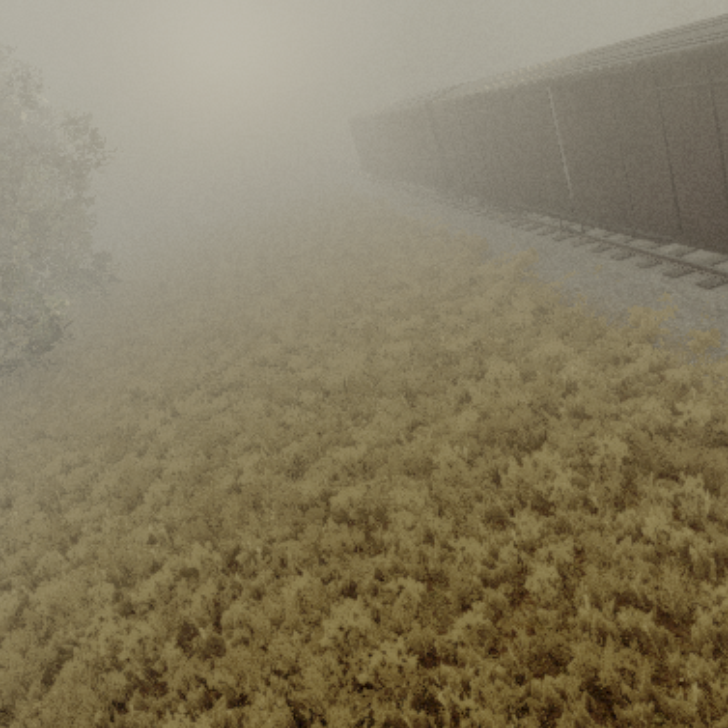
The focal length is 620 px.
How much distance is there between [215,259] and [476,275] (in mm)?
20208

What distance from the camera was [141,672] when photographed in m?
8.65

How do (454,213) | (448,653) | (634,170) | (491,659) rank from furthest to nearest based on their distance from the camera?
(454,213), (634,170), (448,653), (491,659)

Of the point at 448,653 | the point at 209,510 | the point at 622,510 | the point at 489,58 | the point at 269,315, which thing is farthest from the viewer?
the point at 489,58

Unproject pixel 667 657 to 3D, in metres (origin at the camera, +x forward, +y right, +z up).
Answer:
(7.19, 3.11, -2.98)

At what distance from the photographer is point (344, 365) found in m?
15.6

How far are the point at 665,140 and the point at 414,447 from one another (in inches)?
291

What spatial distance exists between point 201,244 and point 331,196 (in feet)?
34.2

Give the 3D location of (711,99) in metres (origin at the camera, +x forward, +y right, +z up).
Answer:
(10.15, 5.66, 4.39)

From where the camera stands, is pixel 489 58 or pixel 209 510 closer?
pixel 209 510

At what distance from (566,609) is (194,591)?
545cm

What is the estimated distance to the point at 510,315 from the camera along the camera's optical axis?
15.0 meters

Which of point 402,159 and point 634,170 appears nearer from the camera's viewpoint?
point 634,170

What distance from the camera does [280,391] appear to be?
584 inches

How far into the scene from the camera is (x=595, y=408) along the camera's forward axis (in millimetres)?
10675

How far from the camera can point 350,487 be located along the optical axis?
10324mm

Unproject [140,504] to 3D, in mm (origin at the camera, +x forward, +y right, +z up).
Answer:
(12835, -4646, -2823)

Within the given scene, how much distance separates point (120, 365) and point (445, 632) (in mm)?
16866

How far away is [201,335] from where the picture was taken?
853 inches

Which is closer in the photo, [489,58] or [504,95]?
[504,95]
